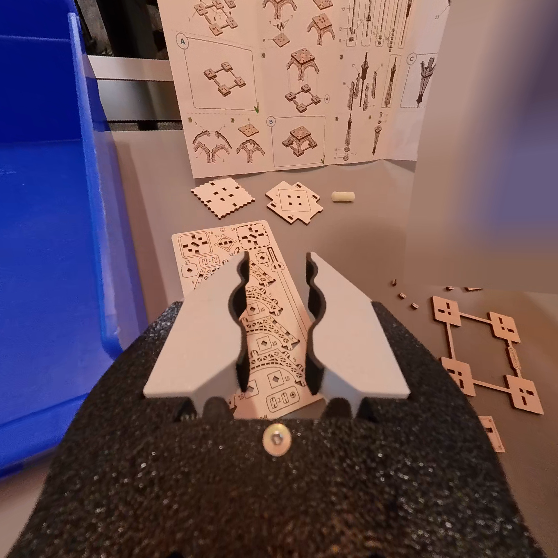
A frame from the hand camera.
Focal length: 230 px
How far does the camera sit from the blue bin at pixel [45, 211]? Estimated at 198 millimetres.
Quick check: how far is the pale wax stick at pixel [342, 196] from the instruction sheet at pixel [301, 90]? Roughly 119 millimetres.
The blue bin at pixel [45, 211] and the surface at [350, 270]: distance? 273 millimetres or so.
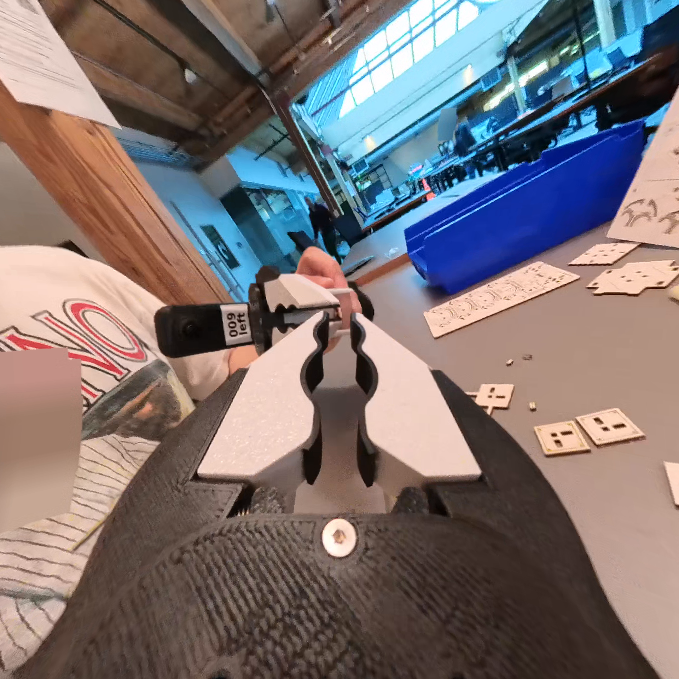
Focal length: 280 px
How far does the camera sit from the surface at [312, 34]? Estimated at 3893 millimetres.
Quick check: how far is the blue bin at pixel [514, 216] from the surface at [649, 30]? Roughly 4175 millimetres.
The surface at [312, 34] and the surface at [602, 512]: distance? 5691 millimetres or so.
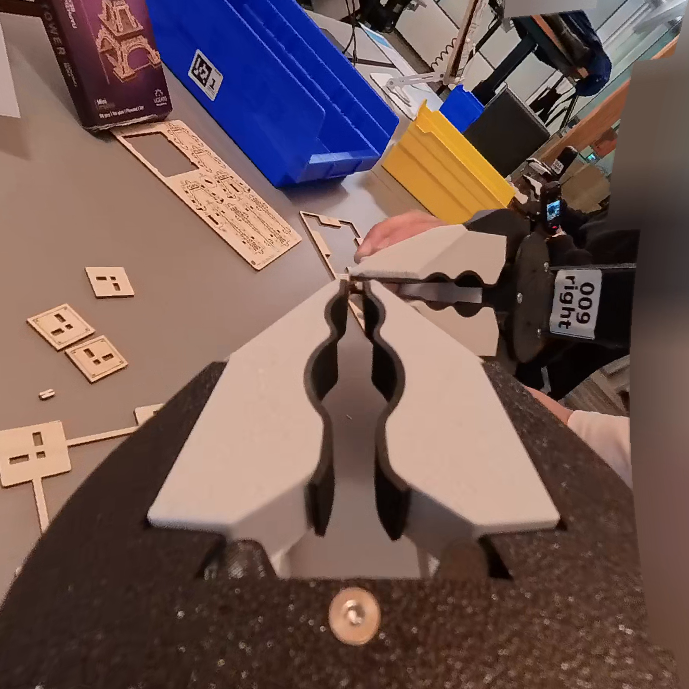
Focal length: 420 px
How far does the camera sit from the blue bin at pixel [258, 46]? Estimated at 387 millimetres.
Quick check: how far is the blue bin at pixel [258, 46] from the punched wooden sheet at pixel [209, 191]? Roughly 148 millimetres.
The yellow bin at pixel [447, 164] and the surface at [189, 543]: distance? 746 millimetres or so.
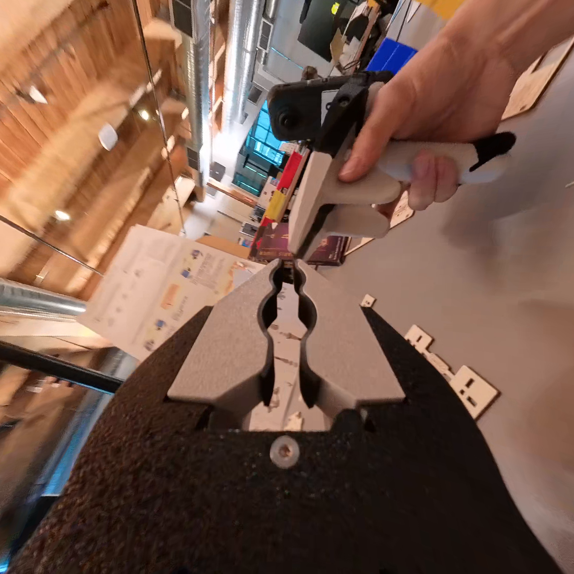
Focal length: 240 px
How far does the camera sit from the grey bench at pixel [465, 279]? Estimated at 192 millimetres.
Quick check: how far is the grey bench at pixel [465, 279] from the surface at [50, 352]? Roughly 4723 millimetres.
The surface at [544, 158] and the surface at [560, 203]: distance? 47 millimetres or so.
